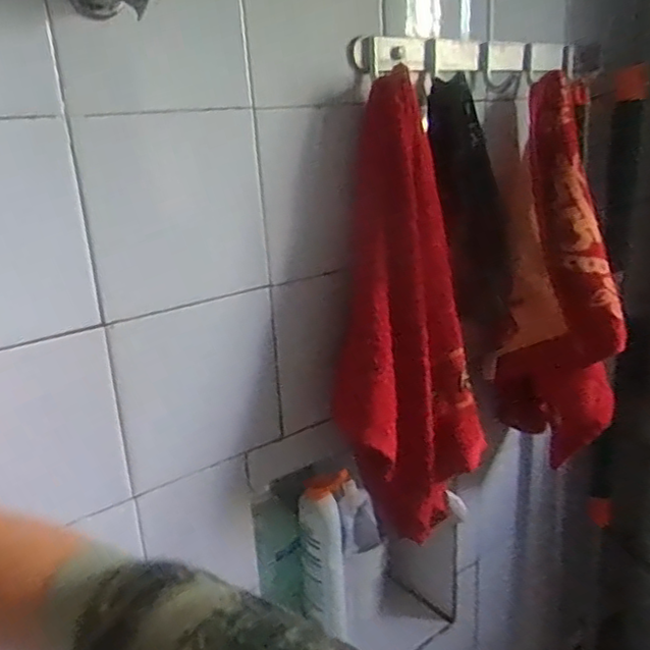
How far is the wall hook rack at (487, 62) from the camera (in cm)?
70.4
